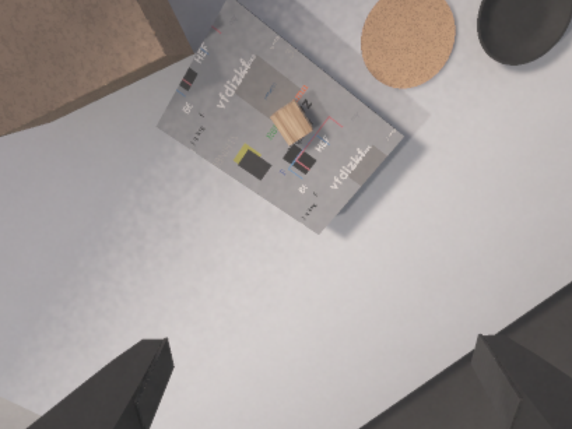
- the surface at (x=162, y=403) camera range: 62.5 cm
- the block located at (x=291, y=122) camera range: 35.4 cm
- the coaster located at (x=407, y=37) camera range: 36.0 cm
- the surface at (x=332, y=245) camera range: 47.3 cm
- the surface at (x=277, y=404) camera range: 61.2 cm
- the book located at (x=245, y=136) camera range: 38.2 cm
